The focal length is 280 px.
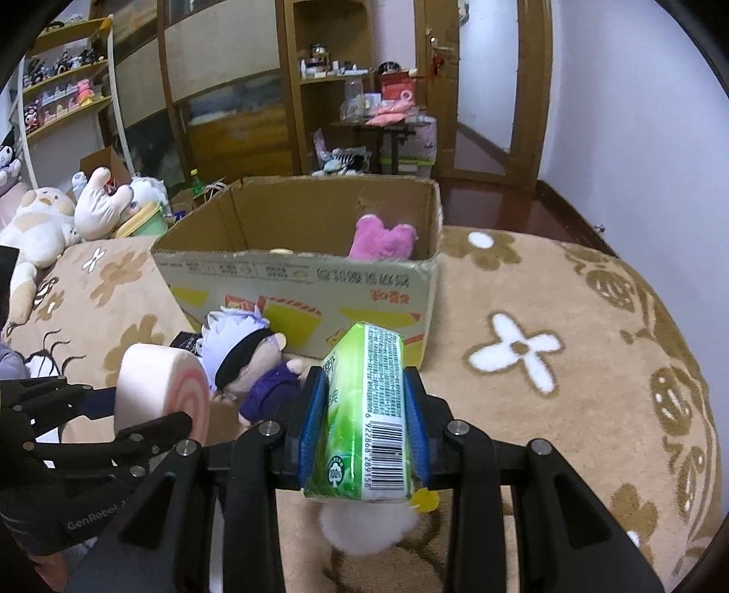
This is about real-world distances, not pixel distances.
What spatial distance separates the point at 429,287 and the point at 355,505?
13.2cm

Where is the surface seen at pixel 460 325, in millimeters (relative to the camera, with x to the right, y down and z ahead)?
(93, 22, 258)

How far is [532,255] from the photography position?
0.328 meters

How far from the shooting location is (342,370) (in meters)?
0.113

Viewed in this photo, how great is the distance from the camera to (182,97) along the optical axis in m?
0.914

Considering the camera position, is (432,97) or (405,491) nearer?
(405,491)

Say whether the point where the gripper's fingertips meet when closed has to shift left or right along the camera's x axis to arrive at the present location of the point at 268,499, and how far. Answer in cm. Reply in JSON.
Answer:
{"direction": "left", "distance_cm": 2.4}

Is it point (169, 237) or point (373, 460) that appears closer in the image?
point (373, 460)

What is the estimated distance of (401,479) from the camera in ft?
0.265

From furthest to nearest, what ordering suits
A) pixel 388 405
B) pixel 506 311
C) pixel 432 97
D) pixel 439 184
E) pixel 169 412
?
pixel 439 184 > pixel 432 97 > pixel 506 311 > pixel 169 412 > pixel 388 405

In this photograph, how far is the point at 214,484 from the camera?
0.212 feet

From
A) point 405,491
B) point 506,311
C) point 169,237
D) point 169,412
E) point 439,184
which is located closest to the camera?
point 405,491

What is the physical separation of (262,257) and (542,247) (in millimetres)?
368

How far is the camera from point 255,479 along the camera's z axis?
0.057m

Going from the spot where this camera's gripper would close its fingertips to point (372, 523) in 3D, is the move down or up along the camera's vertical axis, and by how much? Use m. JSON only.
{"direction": "down", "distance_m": 0.080}

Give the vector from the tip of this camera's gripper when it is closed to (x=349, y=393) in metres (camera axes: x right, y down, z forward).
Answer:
(-0.006, -0.002, -0.027)

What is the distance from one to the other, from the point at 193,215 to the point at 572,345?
407mm

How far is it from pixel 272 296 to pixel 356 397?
0.401ft

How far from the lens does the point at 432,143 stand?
4.155ft

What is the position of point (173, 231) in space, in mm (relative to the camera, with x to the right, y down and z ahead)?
(-185, -70, 223)

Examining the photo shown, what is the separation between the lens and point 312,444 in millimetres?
83

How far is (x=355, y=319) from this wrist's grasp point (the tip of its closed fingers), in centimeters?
7.0

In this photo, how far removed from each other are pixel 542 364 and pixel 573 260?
0.212 m

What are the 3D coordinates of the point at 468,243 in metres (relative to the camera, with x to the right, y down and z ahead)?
(0.140, -0.078, 0.351)

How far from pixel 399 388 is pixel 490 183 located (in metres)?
2.069

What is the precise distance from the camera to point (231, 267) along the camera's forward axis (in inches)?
7.24

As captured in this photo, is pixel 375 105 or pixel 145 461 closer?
pixel 145 461
